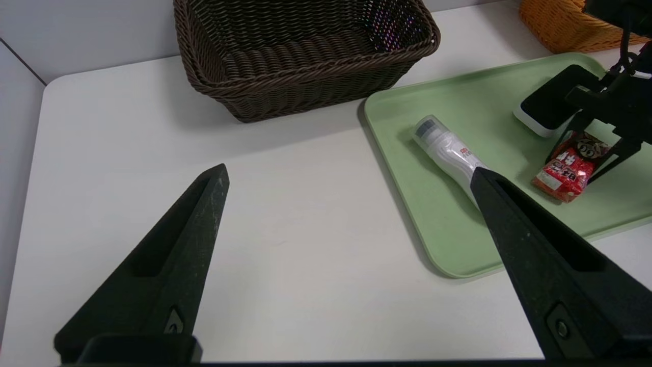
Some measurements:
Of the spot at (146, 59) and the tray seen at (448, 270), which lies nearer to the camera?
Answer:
the tray seen at (448, 270)
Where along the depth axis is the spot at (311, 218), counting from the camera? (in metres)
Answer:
0.378m
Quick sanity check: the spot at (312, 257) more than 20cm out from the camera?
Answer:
yes
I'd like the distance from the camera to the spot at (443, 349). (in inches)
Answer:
12.3in
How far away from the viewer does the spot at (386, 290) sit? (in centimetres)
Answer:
34.0cm
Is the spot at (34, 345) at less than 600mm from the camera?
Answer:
yes
